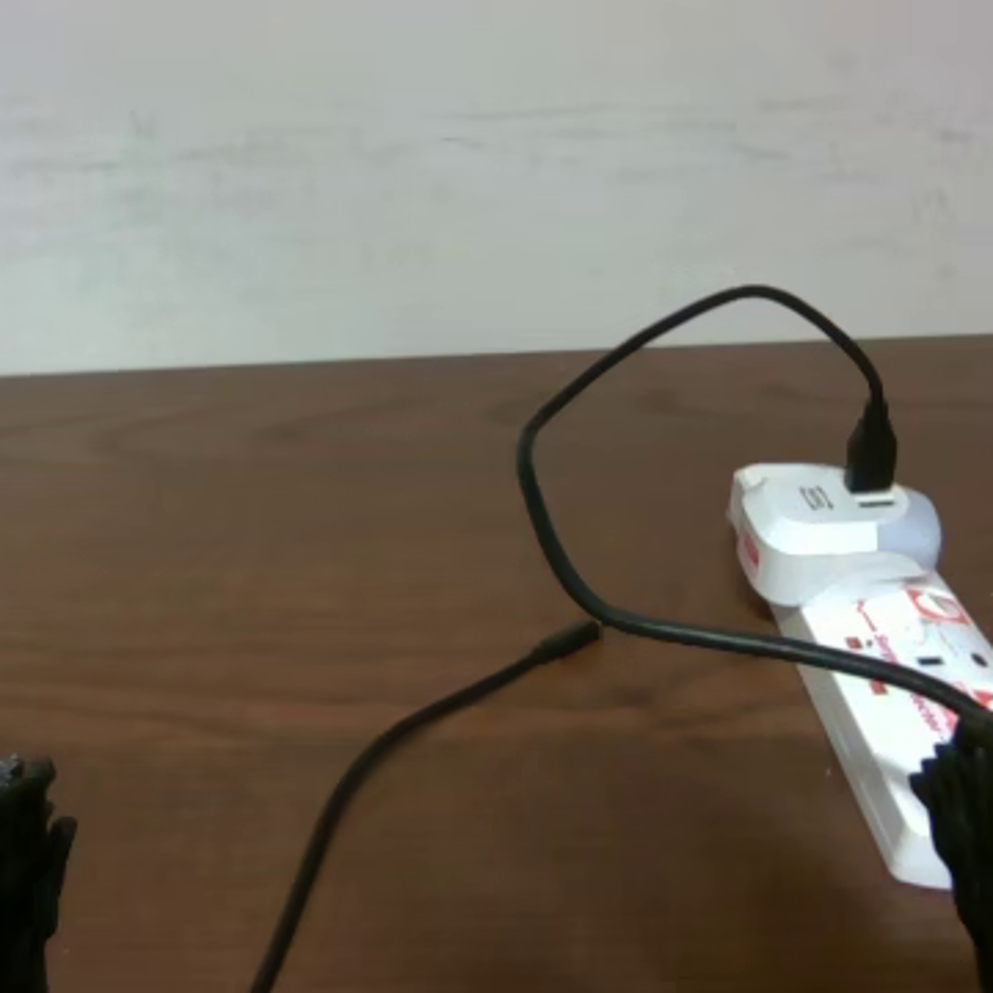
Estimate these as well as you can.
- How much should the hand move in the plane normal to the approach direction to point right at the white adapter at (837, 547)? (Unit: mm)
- Right by 136 millimetres and down by 83 millimetres.
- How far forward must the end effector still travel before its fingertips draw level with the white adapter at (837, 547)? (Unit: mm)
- Roughly 220 millimetres.
